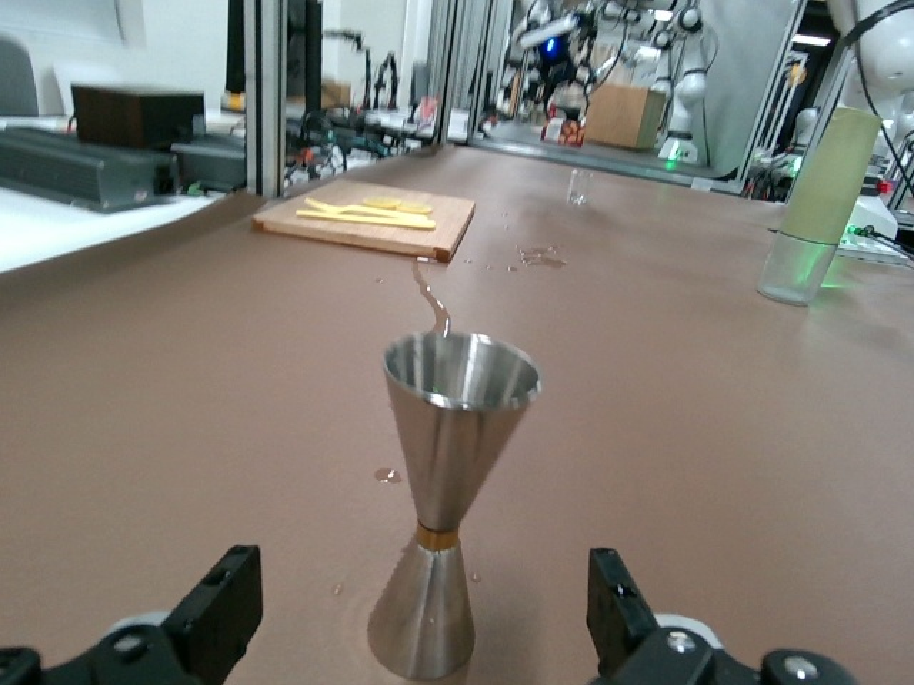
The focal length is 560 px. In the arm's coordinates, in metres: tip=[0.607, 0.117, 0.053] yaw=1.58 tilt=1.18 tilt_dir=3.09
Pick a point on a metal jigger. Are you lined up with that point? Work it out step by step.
Metal jigger: pixel (461, 388)
Going straight down, the gripper lands at: (409, 681)
Gap right in the image ~ 0.005 m
Gap up in the image ~ 0.036 m
Image right, in the arm's axes = (cos(yaw), sin(yaw)) = (cos(1.58), sin(1.58)) = (-0.009, 1.000)
Image up, in the arm's axes = (-sin(yaw), cos(yaw)) = (-1.000, -0.009)
Move = gap right * image right + gap up * image up = 0.005 * (-0.009, 1.000) + 0.036 * (-1.000, -0.009) = (-0.036, 0.005) m
New position = tip + move = (0.607, 0.117) + (-0.036, 0.005) = (0.571, 0.122) m
Distance to move = sqrt((-0.036)**2 + 0.005**2) = 0.036 m
Lined up (within 0.02 m)? 0.036 >= 0.02, so no
